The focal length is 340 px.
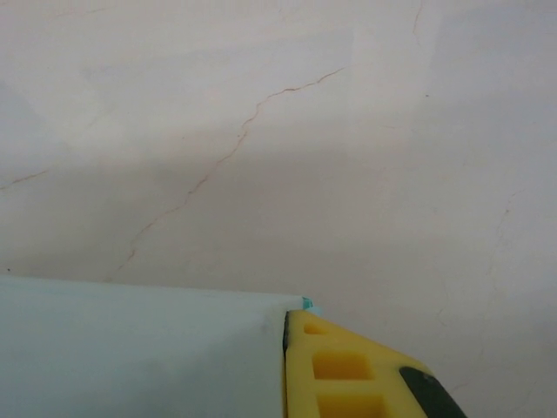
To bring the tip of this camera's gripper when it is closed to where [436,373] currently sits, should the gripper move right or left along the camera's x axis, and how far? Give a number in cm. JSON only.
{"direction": "right", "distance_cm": 7.1}

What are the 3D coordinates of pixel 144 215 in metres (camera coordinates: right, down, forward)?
(-0.085, 0.004, 0.218)

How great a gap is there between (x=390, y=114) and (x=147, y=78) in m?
0.20

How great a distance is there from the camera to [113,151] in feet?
0.82

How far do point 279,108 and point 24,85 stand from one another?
239 mm

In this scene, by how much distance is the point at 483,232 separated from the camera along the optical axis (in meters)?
0.18

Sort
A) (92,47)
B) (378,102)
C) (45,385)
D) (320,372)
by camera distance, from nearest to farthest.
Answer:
1. (320,372)
2. (45,385)
3. (378,102)
4. (92,47)

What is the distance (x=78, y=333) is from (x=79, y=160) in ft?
0.43

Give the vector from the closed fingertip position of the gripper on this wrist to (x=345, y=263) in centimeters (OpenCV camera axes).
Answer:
(3.6, -0.4, 9.1)

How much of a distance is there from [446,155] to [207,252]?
15.7 centimetres

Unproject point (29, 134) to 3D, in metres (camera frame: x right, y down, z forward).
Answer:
(-0.198, -0.060, 0.271)

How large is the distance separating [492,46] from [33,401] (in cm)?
36.2

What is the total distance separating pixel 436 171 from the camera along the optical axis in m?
0.21

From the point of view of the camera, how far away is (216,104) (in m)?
0.26

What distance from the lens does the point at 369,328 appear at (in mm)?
167

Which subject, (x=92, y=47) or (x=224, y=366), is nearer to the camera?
(x=224, y=366)

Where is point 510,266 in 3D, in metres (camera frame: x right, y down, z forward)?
(0.119, 0.030, 0.173)

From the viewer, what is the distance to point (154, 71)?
290 mm

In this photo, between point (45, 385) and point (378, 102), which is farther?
point (378, 102)

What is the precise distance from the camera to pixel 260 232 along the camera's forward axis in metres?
0.20

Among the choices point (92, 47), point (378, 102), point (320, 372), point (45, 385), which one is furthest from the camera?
point (92, 47)

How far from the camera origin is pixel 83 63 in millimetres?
311

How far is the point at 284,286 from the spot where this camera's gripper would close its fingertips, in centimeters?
9.0

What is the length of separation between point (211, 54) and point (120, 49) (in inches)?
3.67

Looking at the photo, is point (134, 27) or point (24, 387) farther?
point (134, 27)

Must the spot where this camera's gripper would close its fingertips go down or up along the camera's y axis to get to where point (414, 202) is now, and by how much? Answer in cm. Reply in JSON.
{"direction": "up", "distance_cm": 3.7}

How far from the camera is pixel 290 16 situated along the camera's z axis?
1.004 feet
